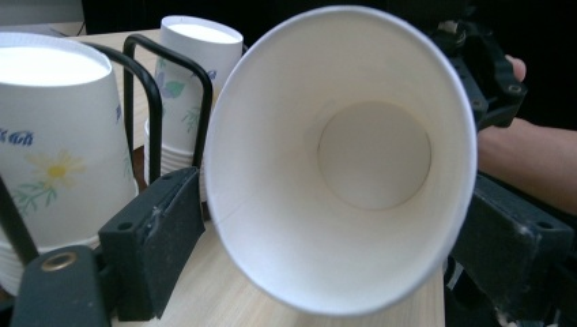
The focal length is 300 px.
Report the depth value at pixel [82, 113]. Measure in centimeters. 12 centimeters
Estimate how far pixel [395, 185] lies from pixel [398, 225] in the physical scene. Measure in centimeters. 2 centimeters
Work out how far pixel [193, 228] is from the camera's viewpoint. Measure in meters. 0.10 meters
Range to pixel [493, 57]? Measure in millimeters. 151 millimeters
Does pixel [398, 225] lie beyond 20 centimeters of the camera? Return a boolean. false
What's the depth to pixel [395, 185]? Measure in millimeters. 124 millimeters
